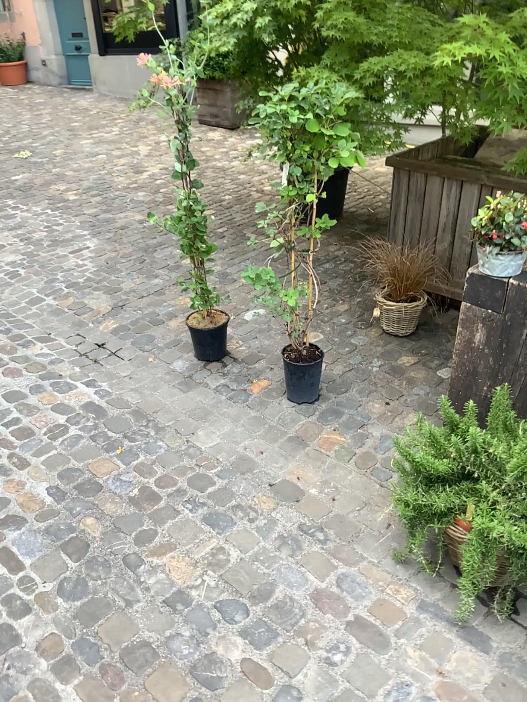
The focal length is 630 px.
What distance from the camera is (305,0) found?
10.4 feet

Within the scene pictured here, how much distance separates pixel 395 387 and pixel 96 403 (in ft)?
4.27

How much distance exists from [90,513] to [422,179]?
2.30 meters

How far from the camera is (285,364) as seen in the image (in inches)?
106

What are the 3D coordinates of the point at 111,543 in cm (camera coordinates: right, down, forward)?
(-48, 60, 202)

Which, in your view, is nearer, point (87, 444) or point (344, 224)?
point (87, 444)

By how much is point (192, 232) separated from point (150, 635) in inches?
65.2

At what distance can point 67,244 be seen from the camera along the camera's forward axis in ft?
14.6

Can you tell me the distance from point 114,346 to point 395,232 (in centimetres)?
162

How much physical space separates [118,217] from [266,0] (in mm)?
2305

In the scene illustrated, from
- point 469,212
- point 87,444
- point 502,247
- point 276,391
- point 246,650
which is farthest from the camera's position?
point 469,212

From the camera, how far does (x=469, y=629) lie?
1752 millimetres

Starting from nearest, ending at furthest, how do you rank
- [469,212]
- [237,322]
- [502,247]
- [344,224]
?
[502,247] → [469,212] → [237,322] → [344,224]

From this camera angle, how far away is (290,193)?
2321mm

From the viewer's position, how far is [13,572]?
1.91m

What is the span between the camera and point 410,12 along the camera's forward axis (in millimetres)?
2967

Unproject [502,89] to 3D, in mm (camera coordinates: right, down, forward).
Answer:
(904, -987, 2360)

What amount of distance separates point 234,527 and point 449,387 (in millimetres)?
884

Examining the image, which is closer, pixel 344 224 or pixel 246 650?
pixel 246 650

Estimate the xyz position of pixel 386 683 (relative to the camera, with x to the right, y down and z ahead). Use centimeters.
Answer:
(31, 83, 160)

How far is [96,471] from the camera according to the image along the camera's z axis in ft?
7.64

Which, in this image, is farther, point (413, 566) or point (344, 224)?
point (344, 224)

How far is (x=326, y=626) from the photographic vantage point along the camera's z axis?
5.72ft
